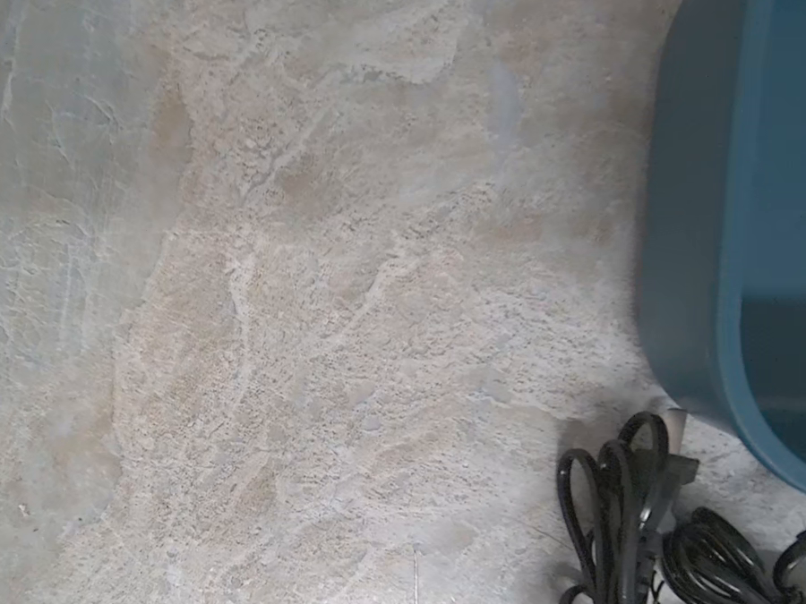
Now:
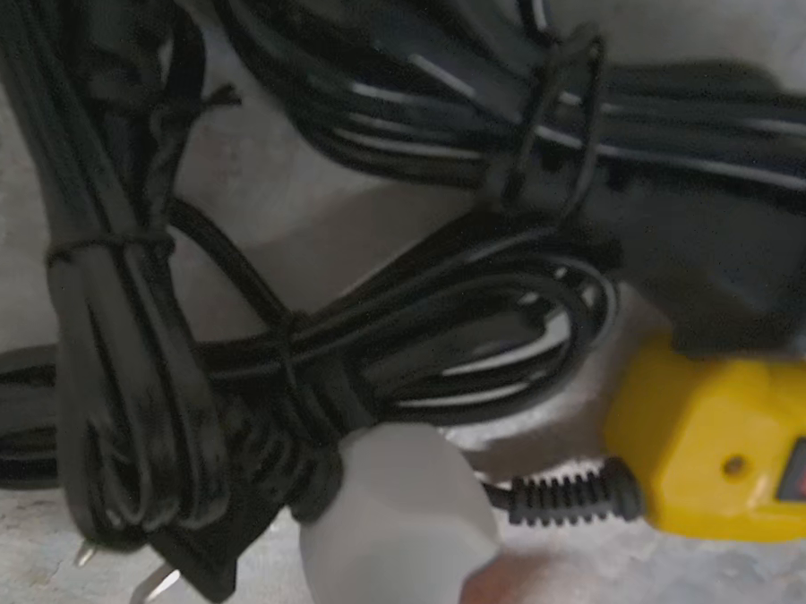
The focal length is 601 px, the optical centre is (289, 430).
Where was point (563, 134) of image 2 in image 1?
out of view
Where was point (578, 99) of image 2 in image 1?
out of view
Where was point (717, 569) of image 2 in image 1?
out of view
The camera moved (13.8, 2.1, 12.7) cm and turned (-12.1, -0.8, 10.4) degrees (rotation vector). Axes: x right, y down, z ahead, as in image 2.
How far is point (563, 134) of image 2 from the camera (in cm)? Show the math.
Match in image 1: out of view, so can't triangulate
Depth by eye ≈ 7.0 cm
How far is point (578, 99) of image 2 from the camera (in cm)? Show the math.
Match in image 1: out of view, so can't triangulate
Depth by eye ≈ 7.1 cm
